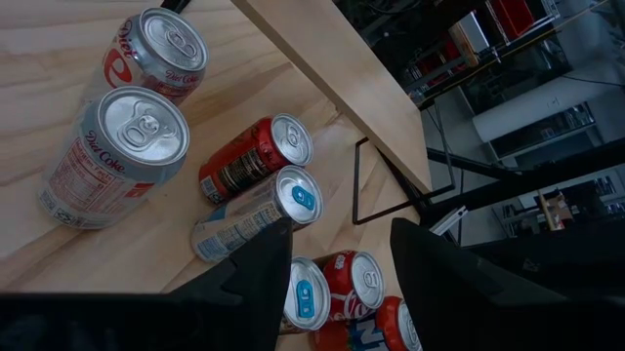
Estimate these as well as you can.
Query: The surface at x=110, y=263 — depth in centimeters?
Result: 25.7 cm
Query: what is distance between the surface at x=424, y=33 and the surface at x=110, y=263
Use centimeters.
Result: 61.5 cm
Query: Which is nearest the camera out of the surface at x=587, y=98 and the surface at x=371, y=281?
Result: The surface at x=371, y=281
